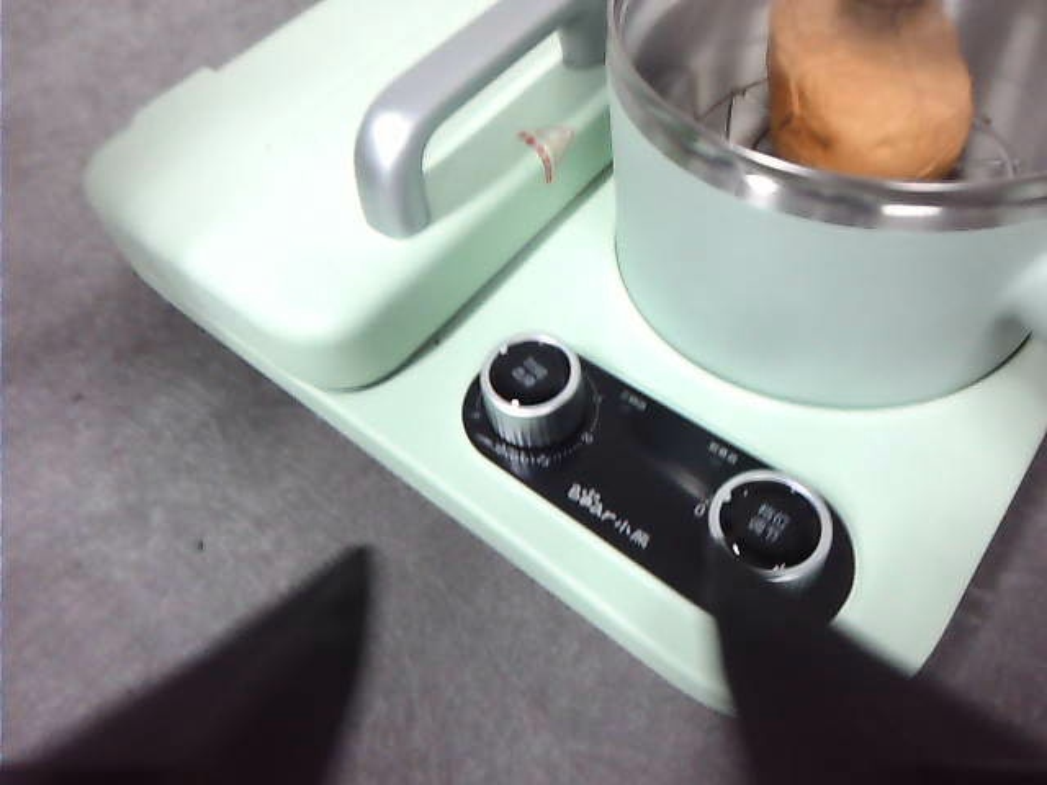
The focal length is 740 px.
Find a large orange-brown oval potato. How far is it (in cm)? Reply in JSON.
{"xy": [871, 77], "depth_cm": 20.7}
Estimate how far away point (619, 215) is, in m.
0.26
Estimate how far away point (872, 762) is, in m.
0.07
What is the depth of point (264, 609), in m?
0.28
